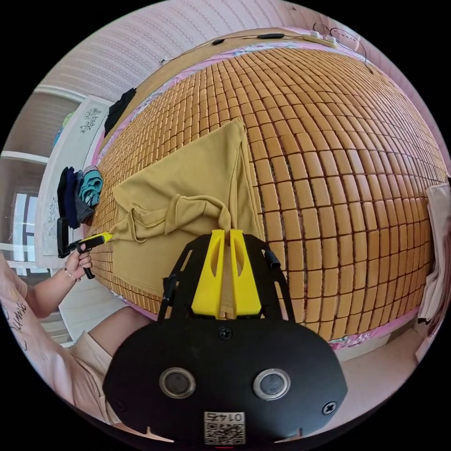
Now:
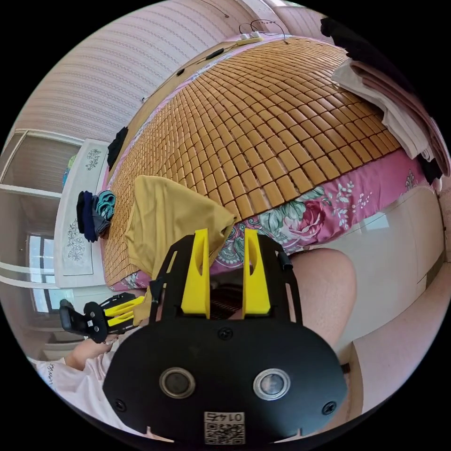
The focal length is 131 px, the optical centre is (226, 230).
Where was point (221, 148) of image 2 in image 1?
[278, 240]
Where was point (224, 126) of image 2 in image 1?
[292, 193]
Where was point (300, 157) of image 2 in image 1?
[354, 307]
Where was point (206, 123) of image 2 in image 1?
[259, 159]
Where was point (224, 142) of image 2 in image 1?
[286, 231]
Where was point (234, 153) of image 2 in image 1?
[294, 265]
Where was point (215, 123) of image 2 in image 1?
[277, 173]
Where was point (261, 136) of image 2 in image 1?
[338, 256]
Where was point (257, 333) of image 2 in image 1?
on the gripper
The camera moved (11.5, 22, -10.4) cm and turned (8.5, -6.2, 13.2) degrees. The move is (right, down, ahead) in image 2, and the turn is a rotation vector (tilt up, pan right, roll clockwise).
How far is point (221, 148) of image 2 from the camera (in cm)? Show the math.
In image 1: (278, 240)
Lens distortion: too large to triangulate
Depth ~ 28.2 cm
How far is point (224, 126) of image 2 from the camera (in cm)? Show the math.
In image 1: (292, 193)
Lens distortion: too large to triangulate
Depth ~ 28.6 cm
